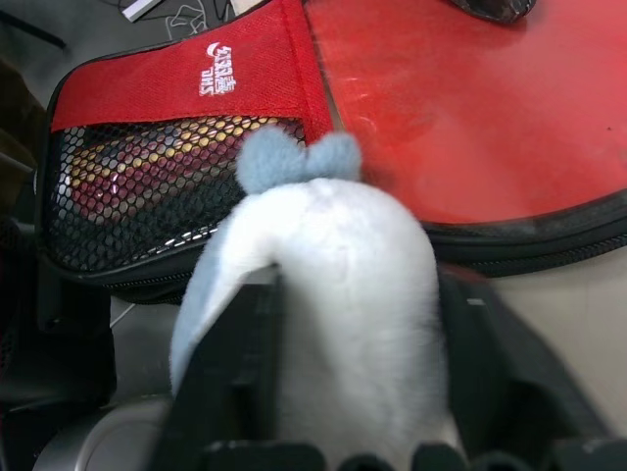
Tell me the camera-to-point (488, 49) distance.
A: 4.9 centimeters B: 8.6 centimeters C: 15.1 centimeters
C
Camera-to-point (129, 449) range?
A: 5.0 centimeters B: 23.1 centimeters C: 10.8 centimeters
B
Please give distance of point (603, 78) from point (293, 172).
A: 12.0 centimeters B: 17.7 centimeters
A
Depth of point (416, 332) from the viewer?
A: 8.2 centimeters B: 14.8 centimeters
A
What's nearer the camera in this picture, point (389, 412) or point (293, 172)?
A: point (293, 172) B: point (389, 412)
B
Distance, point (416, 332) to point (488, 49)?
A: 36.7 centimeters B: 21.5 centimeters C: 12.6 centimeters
C
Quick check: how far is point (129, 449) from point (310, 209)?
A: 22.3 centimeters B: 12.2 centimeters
A
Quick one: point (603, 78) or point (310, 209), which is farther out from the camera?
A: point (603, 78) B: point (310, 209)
A
